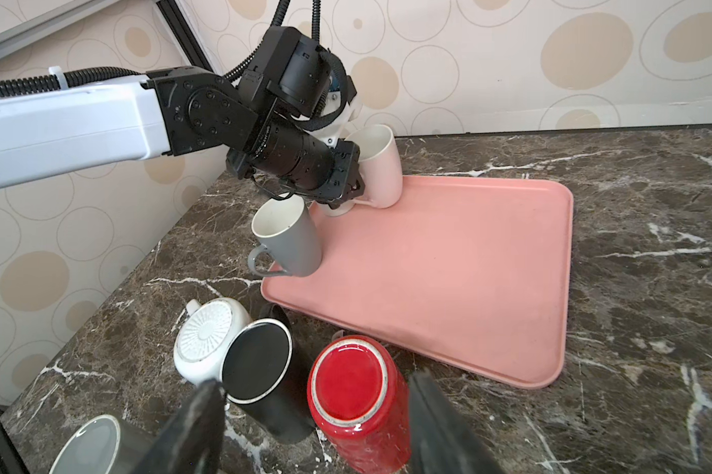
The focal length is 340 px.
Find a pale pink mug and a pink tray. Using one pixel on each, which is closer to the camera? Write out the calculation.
Pale pink mug: pixel (380, 166), depth ≈ 46.9 cm
Pink tray: pixel (462, 277), depth ≈ 41.6 cm
Depths: 41.6 < 46.9
Closer: pink tray
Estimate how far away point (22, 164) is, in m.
0.233
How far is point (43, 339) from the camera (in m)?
0.648
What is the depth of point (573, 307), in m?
0.348
